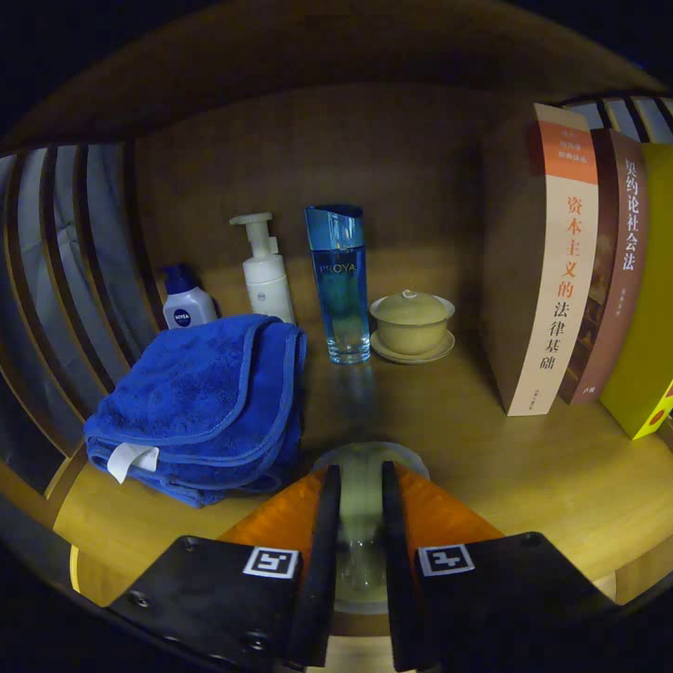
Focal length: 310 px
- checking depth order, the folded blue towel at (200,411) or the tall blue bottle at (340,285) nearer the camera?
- the folded blue towel
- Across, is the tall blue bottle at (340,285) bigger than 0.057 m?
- no
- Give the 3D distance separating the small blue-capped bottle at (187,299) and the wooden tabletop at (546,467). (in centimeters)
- ~39.1 cm
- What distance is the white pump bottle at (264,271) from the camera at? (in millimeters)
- ~297 mm
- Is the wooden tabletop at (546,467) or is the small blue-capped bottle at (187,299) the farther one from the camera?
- the small blue-capped bottle
